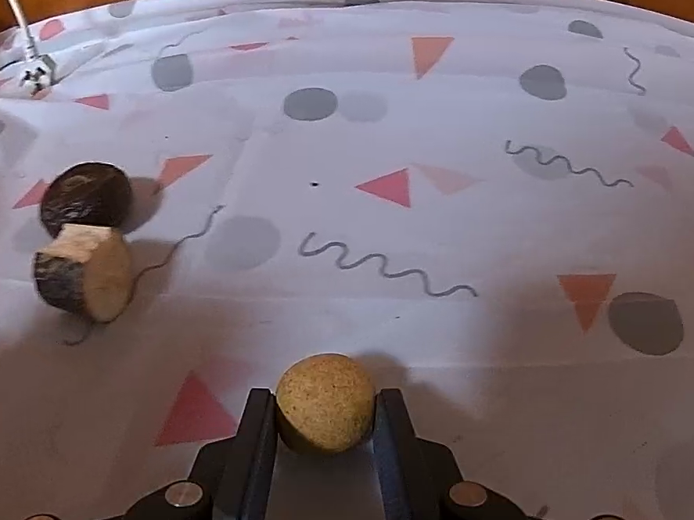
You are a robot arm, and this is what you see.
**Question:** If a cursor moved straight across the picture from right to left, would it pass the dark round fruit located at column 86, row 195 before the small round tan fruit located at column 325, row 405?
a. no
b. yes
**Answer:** a

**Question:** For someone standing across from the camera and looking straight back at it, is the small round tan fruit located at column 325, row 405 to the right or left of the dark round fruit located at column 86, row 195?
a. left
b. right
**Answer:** a

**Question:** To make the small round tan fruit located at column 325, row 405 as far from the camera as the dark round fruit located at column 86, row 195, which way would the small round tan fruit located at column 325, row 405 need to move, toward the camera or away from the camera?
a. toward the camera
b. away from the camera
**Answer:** b

